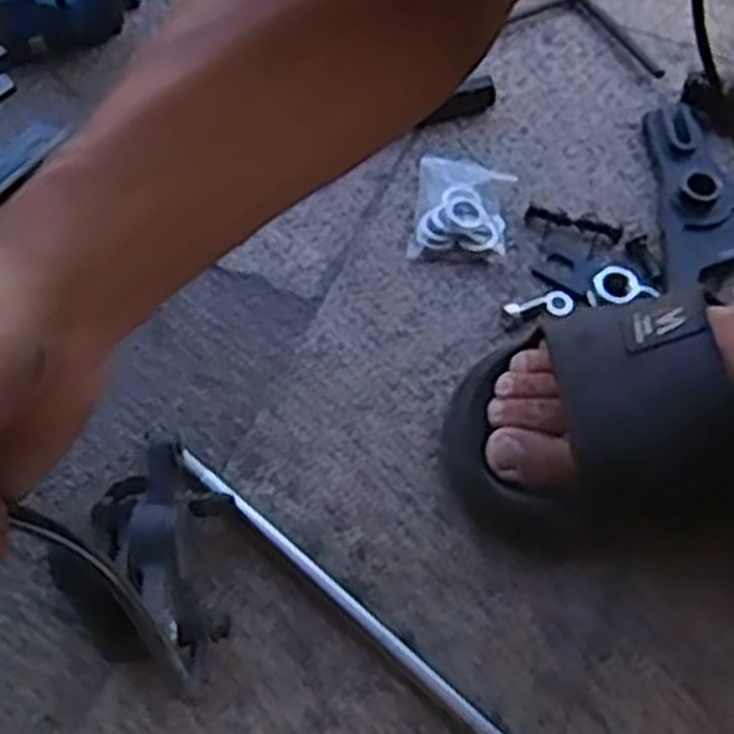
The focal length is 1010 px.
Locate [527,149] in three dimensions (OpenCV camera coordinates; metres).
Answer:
(0.100, -0.135, 0.637)

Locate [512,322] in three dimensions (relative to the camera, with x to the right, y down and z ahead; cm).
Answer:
(8.1, -2.5, 57.6)

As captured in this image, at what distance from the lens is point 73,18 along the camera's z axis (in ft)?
2.110

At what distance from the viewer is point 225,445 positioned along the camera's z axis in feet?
1.752

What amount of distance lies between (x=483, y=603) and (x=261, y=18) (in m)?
0.307

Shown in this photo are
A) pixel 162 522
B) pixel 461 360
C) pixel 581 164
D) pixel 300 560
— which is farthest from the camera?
pixel 581 164

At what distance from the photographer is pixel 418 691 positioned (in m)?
0.478

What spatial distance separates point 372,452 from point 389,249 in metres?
0.129

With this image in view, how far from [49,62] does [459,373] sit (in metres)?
0.337

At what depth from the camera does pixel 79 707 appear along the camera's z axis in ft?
1.513

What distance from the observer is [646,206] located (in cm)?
62.4

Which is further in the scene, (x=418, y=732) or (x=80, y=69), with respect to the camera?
(x=80, y=69)

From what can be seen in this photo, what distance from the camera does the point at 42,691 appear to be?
1.522 feet

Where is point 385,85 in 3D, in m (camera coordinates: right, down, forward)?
(0.006, -0.092, 0.330)

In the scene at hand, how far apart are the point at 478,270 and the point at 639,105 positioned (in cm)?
16.9

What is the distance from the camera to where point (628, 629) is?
0.494 metres

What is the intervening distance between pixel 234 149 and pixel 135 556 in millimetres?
201

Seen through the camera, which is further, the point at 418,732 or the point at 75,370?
the point at 418,732

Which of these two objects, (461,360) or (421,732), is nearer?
(421,732)

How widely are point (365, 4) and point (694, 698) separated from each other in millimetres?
353

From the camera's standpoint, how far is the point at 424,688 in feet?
1.565

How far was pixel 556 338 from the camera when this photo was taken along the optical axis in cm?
53.6

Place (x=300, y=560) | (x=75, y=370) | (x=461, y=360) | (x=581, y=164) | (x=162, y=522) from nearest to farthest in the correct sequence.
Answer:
(x=75, y=370)
(x=162, y=522)
(x=300, y=560)
(x=461, y=360)
(x=581, y=164)
